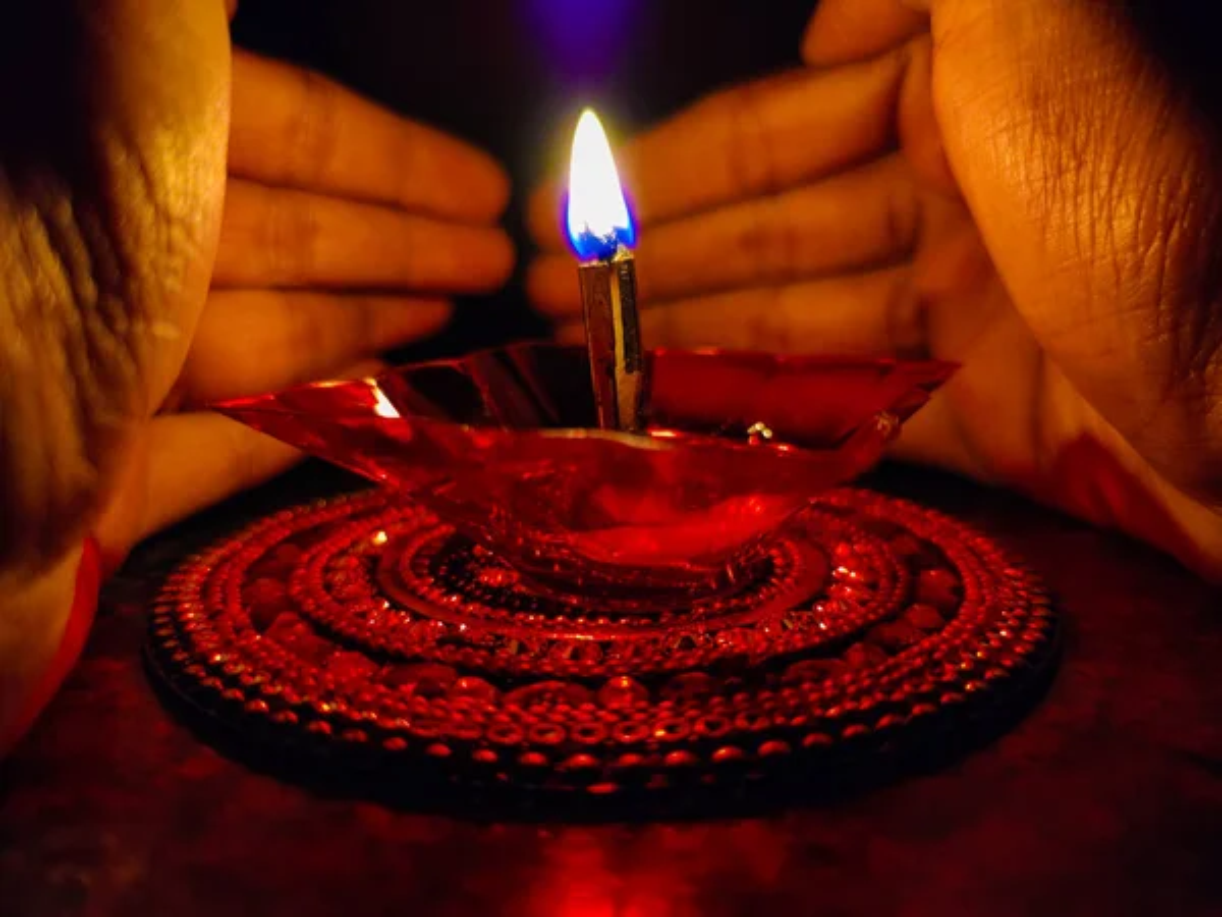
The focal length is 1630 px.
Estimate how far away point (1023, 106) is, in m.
0.230
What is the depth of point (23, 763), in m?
0.191
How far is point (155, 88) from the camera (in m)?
0.194
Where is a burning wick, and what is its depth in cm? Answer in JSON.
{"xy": [605, 276], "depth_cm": 22.8}
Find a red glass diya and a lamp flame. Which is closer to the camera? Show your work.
Red glass diya: pixel (607, 479), depth ≈ 20.5 cm
Lamp flame: pixel (595, 194), depth ≈ 23.7 cm
Comparison: 20.5 < 23.7
Answer: red glass diya
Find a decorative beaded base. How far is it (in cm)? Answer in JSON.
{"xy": [583, 673], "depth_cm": 20.2}
